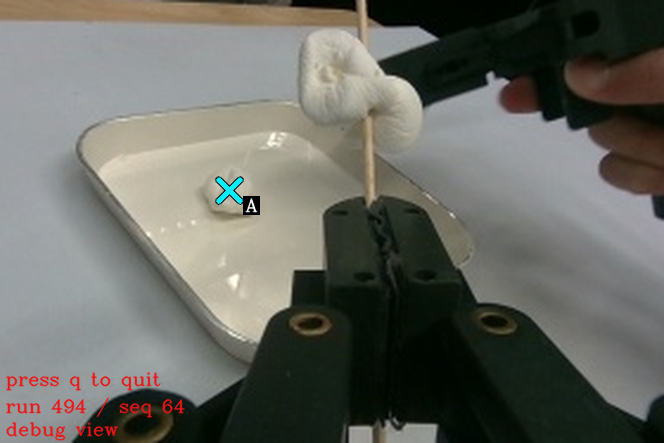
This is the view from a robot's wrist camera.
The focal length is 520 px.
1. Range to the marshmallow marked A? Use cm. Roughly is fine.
Close to 23 cm.
